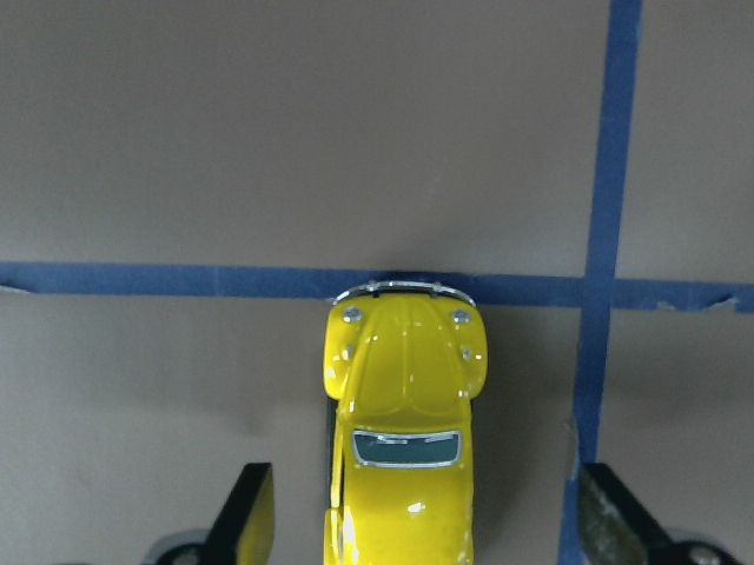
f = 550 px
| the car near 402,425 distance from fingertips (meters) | 0.023 |
